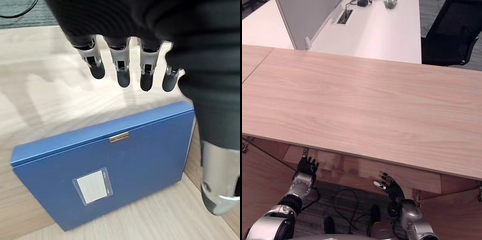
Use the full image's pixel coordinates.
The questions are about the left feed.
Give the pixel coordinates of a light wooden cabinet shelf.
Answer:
(9, 101)

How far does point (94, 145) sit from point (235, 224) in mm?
346

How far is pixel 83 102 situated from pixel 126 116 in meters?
0.081

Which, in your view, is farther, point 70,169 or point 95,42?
point 70,169

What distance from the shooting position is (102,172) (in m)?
0.300

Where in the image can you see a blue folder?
(109, 175)

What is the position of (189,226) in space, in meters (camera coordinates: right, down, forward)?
(0.150, 0.232, 0.339)

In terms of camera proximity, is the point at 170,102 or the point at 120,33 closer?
the point at 120,33

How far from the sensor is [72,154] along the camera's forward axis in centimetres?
25.5

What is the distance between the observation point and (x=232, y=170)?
0.197 feet

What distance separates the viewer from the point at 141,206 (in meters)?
0.386

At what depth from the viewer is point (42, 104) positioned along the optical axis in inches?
10.08

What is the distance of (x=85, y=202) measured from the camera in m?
0.327

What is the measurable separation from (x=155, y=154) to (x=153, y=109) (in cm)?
9.2

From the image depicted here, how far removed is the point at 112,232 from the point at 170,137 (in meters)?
0.240

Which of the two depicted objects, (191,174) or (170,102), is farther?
(191,174)

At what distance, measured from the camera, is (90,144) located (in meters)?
0.258

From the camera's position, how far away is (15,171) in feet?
0.775

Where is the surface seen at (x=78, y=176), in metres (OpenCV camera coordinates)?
(-0.069, 0.095, 0.282)
